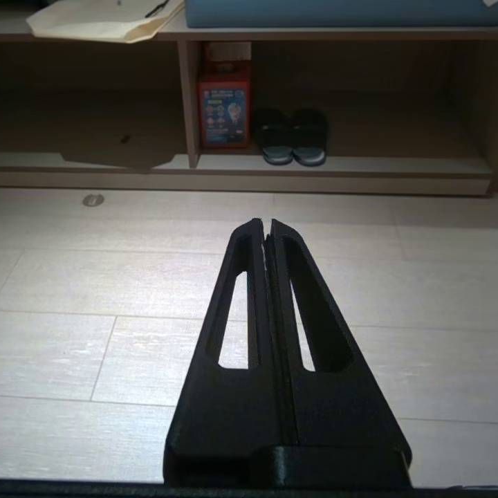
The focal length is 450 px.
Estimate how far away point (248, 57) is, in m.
1.245
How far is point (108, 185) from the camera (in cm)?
126.0
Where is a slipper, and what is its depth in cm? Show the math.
Position in the image: (308, 120)
Endpoints: (292, 138), (326, 138)
Size in pixels = 326 − 292 = 34 px
Physical size ≈ 9.5 cm
Depth = focal length × physical size / size in pixels = 450 × 9.5 / 34 = 125.7 cm
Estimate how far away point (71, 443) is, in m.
0.752
